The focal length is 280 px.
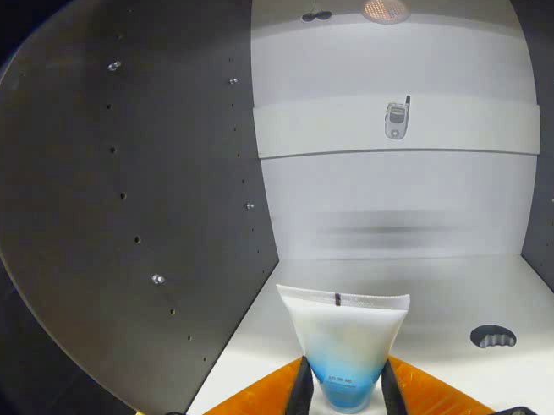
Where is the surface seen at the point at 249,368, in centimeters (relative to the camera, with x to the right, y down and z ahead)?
(-3.1, 14.8, 19.3)

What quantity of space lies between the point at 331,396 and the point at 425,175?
0.271 meters

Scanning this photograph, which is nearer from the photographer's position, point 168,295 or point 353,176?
point 168,295

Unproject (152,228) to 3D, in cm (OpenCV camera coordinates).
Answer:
(-8.4, 1.3, 17.3)

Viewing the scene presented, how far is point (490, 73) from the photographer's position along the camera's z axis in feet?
0.699

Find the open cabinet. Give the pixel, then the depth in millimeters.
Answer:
(123, 207), 150 millimeters

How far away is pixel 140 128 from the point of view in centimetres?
16.3

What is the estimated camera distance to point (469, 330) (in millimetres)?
173

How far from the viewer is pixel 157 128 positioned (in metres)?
0.178

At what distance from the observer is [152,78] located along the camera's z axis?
0.164 metres

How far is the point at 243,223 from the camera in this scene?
29.3 centimetres

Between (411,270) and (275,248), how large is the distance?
0.583 ft

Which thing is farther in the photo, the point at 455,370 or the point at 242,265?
the point at 242,265

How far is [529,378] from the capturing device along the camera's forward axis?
0.099 metres

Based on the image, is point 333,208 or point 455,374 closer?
point 455,374

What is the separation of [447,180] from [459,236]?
0.084 metres

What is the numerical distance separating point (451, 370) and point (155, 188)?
261 millimetres

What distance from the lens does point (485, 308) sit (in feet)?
0.629
